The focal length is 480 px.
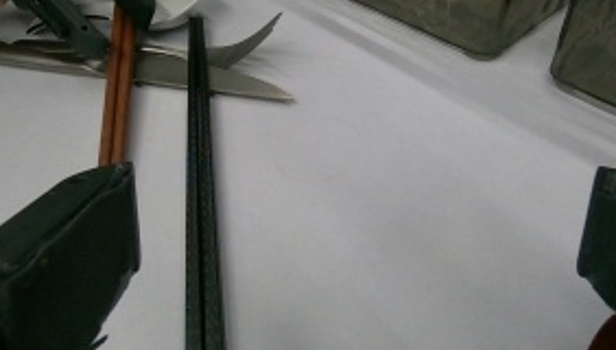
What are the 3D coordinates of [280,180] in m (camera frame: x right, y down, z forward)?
(-0.011, 0.002, 0.197)

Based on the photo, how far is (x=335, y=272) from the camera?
16.7cm

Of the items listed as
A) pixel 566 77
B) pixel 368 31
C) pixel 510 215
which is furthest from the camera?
pixel 368 31

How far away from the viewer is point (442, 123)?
20.5 centimetres

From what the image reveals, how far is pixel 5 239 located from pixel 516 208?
0.159m

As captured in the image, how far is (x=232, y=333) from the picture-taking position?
6.21 inches

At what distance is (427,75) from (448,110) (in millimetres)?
27

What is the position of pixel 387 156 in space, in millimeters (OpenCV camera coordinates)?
(33, -8, 197)

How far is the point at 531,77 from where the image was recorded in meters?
0.216

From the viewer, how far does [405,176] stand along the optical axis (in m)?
0.190

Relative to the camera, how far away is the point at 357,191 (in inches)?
7.39

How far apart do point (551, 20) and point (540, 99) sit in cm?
6.3

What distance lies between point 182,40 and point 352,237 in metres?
0.171

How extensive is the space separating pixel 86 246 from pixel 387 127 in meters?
0.156

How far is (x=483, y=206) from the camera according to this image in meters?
0.175

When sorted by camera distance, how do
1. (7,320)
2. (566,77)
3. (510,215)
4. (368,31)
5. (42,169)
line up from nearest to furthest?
(7,320), (510,215), (566,77), (42,169), (368,31)

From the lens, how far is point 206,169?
199 mm

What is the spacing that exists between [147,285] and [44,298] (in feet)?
0.386

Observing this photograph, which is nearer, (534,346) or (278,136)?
(534,346)

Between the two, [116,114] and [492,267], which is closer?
[492,267]

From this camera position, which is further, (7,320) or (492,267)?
(492,267)

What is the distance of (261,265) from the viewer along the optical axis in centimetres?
17.3

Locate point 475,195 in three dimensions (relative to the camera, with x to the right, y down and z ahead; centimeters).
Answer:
(6.3, 0.8, 17.9)
